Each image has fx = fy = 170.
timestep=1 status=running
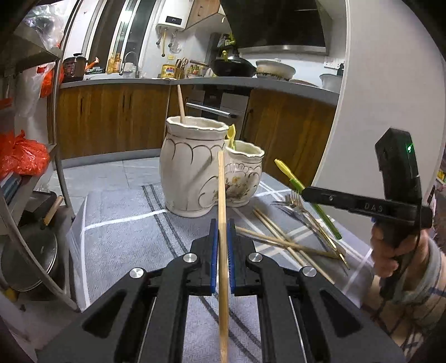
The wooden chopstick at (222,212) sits 0.13m from the camera.
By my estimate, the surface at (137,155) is 1.54m from the camera.
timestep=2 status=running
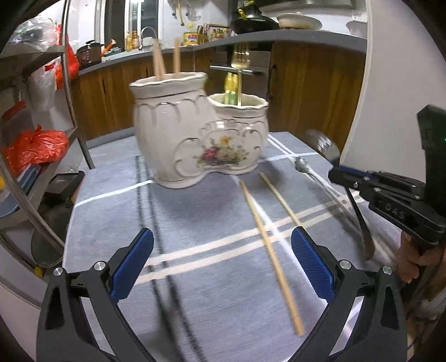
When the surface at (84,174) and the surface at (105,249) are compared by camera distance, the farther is the surface at (84,174).
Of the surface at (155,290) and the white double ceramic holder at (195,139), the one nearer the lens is the surface at (155,290).
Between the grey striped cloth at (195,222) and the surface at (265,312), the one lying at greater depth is the grey striped cloth at (195,222).
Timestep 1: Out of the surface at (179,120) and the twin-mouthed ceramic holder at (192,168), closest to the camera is the twin-mouthed ceramic holder at (192,168).
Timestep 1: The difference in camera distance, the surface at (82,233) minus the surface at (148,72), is -1.42m.
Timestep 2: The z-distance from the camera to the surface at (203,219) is 0.18m.
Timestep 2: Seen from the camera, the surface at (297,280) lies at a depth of 0.13m.
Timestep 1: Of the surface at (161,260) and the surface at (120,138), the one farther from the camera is the surface at (120,138).
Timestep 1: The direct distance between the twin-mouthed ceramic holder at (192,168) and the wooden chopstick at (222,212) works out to 0.09m.
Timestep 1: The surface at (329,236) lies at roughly 0.26m from the camera.
